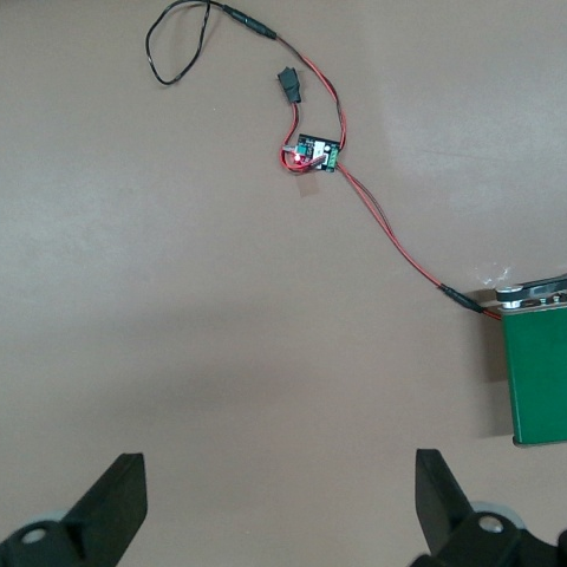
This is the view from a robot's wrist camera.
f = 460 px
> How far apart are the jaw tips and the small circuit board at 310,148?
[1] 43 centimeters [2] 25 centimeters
[1]
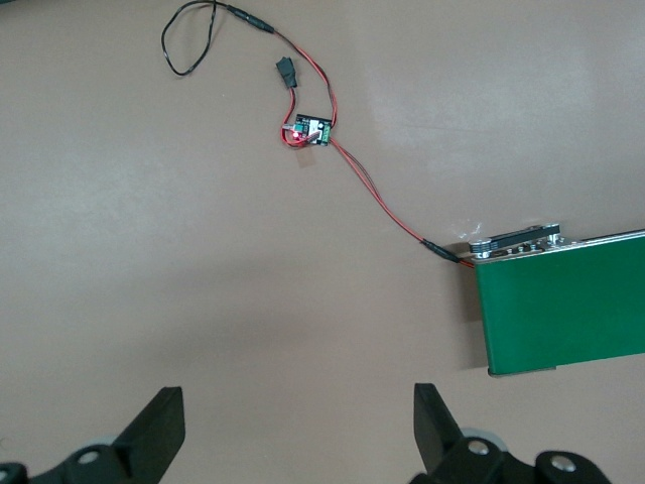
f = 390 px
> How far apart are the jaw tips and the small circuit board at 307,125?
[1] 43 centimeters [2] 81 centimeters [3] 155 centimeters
[1]
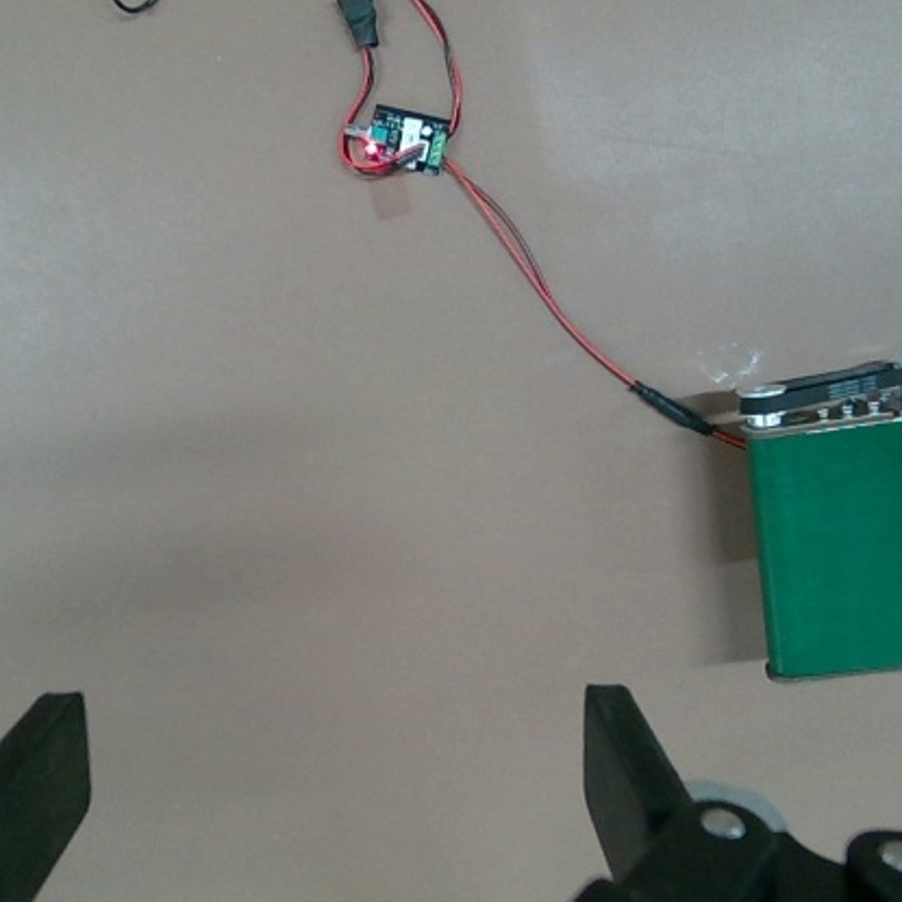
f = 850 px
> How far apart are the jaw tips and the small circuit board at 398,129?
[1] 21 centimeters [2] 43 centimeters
[2]
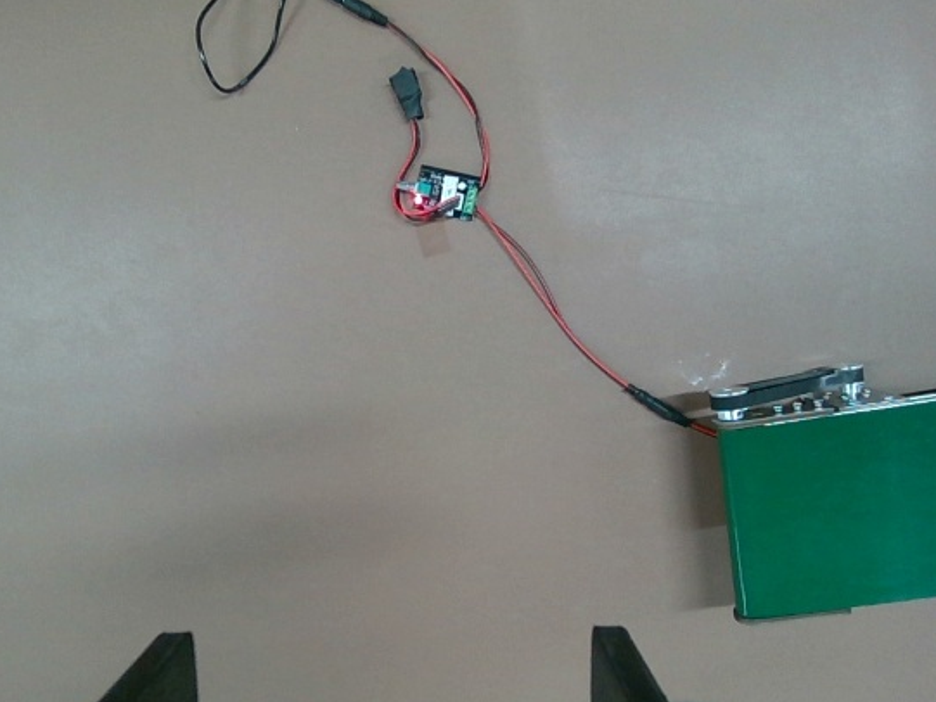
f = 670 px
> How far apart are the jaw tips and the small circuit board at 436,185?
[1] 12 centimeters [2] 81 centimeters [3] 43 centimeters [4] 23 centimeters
[3]
